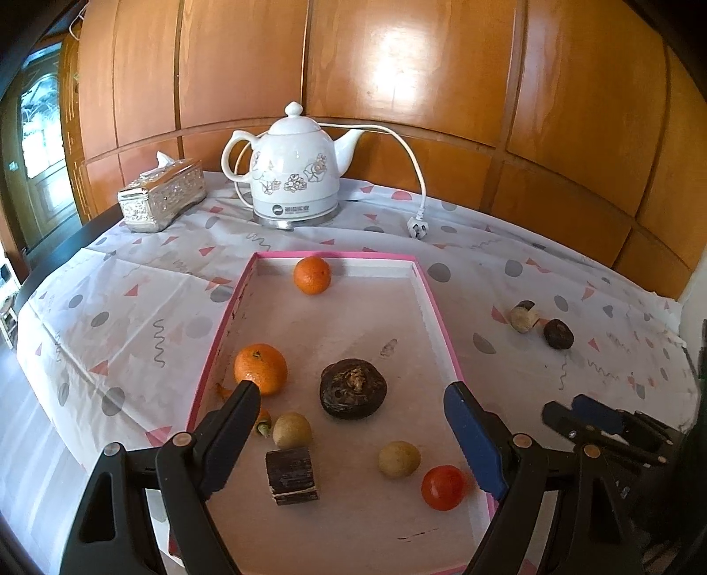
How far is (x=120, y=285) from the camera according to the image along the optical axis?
0.28 m

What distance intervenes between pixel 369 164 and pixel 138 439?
54.1cm

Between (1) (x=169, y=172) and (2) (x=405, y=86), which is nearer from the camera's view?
(2) (x=405, y=86)

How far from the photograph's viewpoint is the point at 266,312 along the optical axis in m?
0.26

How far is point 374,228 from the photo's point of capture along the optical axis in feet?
1.33

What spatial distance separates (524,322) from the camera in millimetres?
261

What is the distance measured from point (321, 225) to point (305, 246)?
9.7 cm

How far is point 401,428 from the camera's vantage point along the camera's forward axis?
7.14 inches

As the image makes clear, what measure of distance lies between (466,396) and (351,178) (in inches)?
19.56

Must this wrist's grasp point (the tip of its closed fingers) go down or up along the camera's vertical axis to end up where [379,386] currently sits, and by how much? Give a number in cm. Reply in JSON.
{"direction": "down", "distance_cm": 2.0}

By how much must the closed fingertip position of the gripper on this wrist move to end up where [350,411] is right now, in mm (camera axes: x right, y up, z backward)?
(0, -34, -42)

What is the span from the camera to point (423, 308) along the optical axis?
26.8cm

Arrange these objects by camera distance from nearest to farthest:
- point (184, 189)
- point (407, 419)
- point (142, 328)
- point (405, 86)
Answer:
point (407, 419)
point (142, 328)
point (405, 86)
point (184, 189)

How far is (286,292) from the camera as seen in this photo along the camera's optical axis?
281mm

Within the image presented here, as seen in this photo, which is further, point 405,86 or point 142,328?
point 405,86

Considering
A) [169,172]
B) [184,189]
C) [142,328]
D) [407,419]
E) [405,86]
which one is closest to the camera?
[407,419]

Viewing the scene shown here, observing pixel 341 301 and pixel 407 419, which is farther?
pixel 341 301

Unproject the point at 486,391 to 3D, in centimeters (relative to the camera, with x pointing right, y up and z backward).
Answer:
(11.8, -7.2, -20.9)

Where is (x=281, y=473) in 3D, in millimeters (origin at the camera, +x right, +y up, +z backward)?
(-37, -87, -122)

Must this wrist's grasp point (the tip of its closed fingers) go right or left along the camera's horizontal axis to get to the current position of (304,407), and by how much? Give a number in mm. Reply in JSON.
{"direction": "left", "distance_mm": 35}

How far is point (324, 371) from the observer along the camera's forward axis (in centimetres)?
19.7

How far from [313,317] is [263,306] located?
2.11 inches

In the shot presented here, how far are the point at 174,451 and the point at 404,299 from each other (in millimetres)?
256

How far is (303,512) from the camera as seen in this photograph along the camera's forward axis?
0.432ft

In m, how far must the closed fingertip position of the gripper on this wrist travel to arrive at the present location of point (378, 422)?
0.07

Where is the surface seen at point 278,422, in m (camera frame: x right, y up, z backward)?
(-0.047, -0.073, -0.159)

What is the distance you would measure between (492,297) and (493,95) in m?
0.37
